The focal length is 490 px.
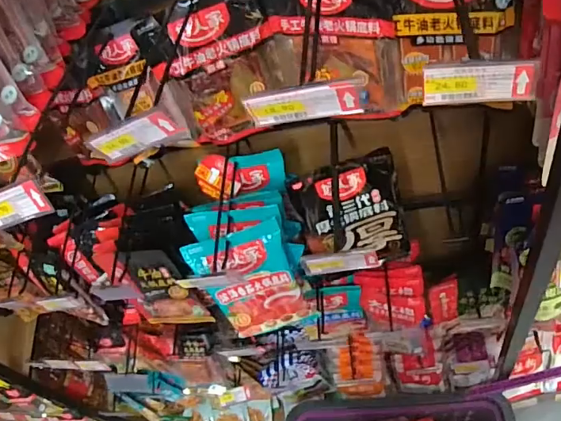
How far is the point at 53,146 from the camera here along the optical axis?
2.750 ft

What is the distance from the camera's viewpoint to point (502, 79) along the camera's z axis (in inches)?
14.64

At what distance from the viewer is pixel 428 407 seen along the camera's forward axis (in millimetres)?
1080

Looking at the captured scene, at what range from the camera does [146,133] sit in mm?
455

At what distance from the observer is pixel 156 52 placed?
2.136 ft

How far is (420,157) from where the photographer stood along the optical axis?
36.78 inches

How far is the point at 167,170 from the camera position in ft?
3.142

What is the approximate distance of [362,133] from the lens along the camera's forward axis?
0.892 meters

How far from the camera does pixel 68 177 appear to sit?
0.944 m
